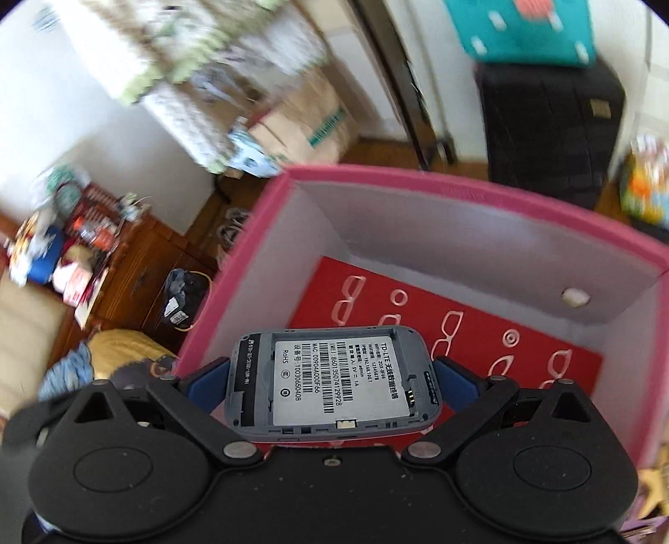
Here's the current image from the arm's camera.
Work out how far the spot at pixel (440, 184) is from the camera's viewpoint.
I'd estimate 13.2 cm.
I'd like to know the distance between the spot at pixel (132, 229) and the spot at pixel (105, 153).
46.8 cm
Can you tell me which is farther away, the spot at pixel (187, 227) or the spot at pixel (188, 70)?
The spot at pixel (187, 227).
